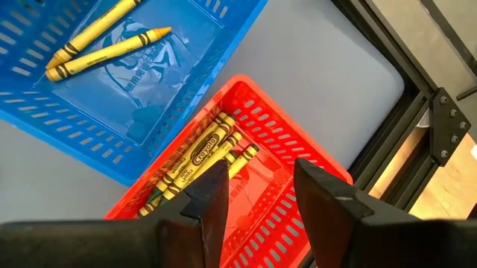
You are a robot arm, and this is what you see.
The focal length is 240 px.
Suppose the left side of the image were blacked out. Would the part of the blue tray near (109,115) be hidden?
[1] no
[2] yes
2
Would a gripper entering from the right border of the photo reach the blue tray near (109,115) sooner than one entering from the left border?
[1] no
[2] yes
1
